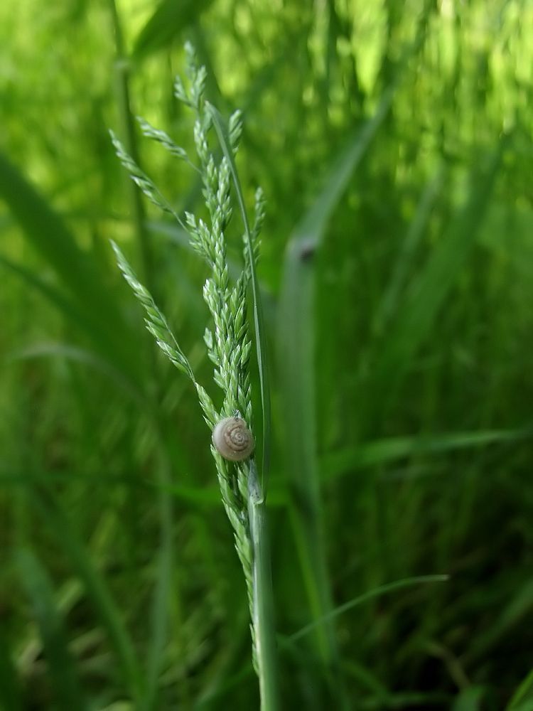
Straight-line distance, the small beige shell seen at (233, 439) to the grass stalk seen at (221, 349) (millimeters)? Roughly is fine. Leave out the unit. 14
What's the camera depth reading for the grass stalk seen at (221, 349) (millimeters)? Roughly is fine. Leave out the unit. 178
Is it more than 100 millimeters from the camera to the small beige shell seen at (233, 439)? yes
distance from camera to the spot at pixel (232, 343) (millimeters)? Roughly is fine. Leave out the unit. 177
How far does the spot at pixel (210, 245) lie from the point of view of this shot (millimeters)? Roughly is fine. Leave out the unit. 184
